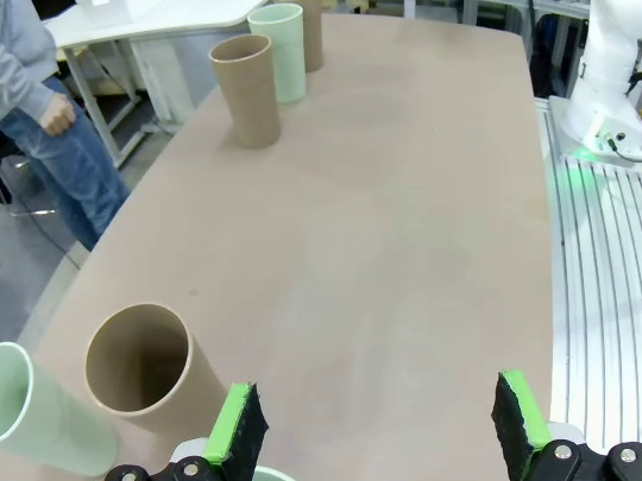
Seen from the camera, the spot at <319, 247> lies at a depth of 520 mm.
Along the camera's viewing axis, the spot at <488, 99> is 700 mm out.
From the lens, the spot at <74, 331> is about 473 mm away.
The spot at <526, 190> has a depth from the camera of 551 mm.
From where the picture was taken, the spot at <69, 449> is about 299 mm away.
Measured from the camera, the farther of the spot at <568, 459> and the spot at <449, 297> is the spot at <449, 297>.
